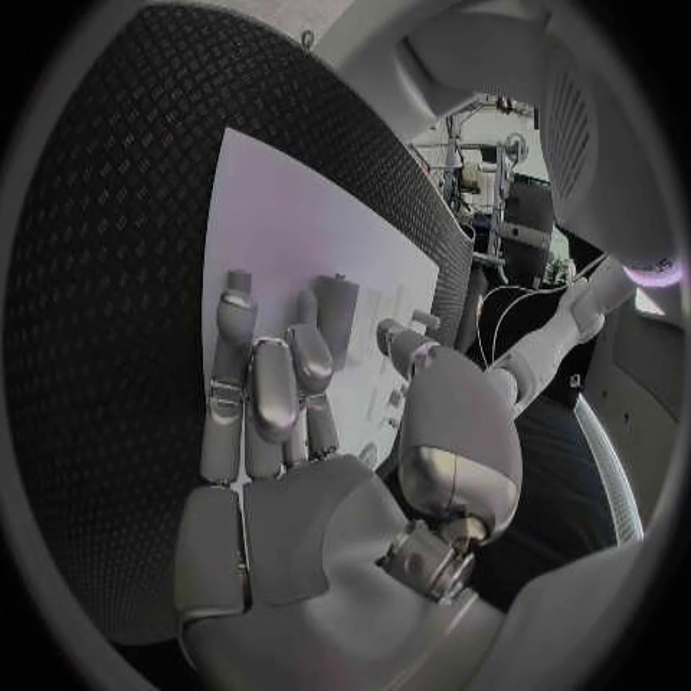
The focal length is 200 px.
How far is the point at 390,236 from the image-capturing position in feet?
0.682

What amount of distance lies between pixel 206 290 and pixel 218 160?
6.4 centimetres

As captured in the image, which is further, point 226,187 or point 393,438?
point 393,438

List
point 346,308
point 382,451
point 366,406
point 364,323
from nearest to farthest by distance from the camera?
point 346,308
point 364,323
point 366,406
point 382,451

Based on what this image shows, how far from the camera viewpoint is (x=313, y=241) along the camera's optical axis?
0.141 meters

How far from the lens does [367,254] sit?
0.188m

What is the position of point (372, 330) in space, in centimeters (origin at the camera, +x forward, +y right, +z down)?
(22.6, 3.7, -1.3)

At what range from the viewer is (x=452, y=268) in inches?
17.00

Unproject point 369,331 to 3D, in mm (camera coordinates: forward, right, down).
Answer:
(224, 34, -12)

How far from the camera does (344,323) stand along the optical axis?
14.5 cm

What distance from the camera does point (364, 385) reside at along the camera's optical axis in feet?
0.836

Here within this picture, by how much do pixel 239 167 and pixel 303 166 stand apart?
4.7cm

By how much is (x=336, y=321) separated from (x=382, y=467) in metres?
0.418

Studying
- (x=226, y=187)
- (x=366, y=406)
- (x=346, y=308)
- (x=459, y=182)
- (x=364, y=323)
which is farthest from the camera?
(x=459, y=182)

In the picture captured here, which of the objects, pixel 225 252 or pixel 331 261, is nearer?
pixel 225 252

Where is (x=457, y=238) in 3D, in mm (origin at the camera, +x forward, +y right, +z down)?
(410, 296, -216)

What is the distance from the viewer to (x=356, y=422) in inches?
10.56

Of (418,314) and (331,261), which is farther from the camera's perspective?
(418,314)

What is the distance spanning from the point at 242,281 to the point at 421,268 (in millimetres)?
270

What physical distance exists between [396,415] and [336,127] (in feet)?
1.274

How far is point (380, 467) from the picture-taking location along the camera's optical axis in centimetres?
43.7

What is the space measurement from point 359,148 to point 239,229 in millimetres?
128

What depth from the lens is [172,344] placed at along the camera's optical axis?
0.305 feet
